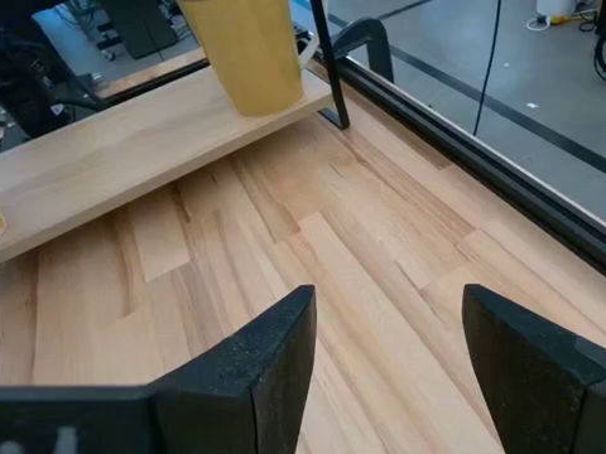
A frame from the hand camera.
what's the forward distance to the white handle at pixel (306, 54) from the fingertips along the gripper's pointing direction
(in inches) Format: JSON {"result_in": 14.7}
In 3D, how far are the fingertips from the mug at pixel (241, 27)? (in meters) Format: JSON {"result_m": 0.329}
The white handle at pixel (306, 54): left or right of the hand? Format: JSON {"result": "left"}
